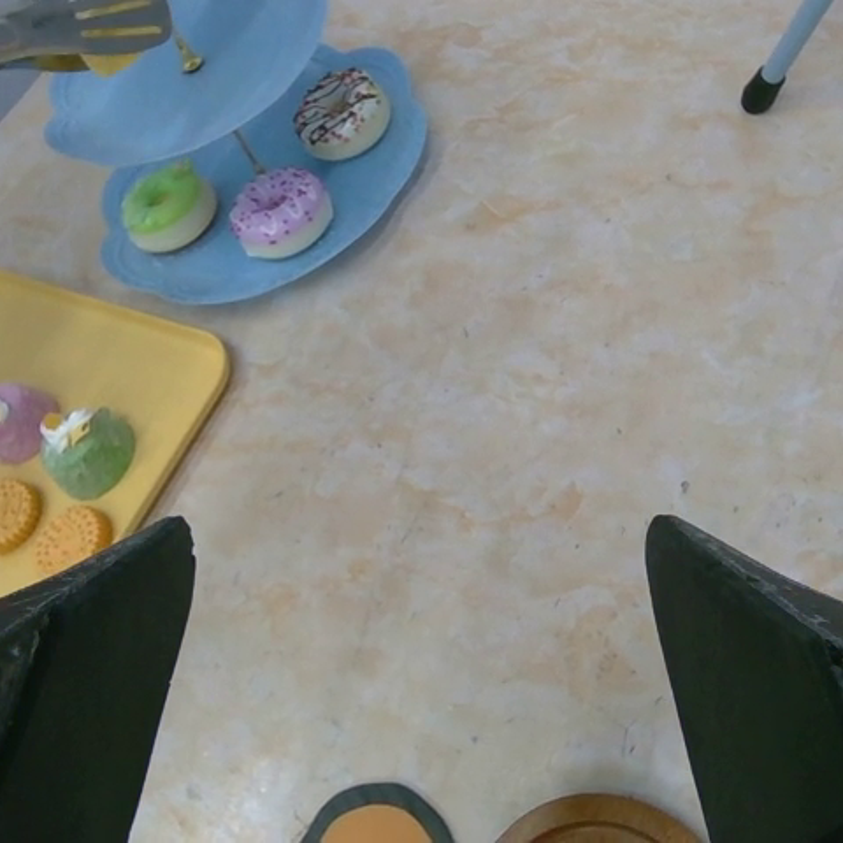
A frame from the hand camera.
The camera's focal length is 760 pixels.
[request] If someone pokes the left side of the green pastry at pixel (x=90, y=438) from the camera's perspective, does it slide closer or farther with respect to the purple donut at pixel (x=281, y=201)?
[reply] closer
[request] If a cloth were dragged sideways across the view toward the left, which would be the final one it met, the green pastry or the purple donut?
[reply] the green pastry
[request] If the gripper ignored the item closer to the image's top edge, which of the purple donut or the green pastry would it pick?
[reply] the green pastry
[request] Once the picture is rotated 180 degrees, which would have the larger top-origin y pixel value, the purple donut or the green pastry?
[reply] the purple donut
